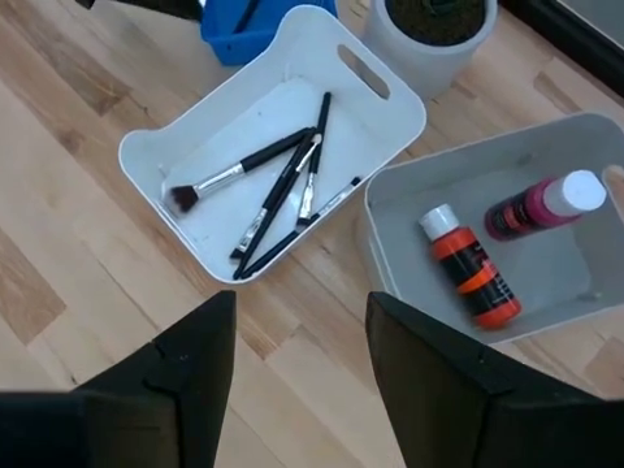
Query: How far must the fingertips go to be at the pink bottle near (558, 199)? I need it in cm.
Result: around 24.8 centimeters
